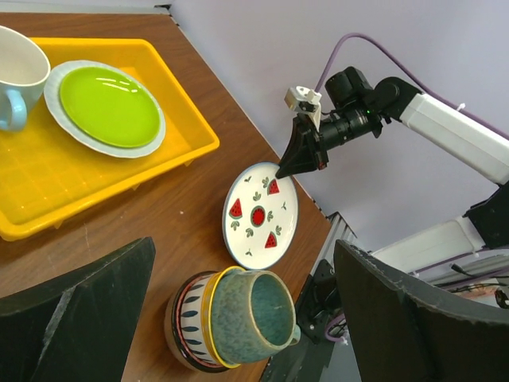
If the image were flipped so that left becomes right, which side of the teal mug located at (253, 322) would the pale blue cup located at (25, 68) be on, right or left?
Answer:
right
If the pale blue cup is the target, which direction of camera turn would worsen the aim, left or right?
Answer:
right
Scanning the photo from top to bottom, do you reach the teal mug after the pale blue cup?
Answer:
yes
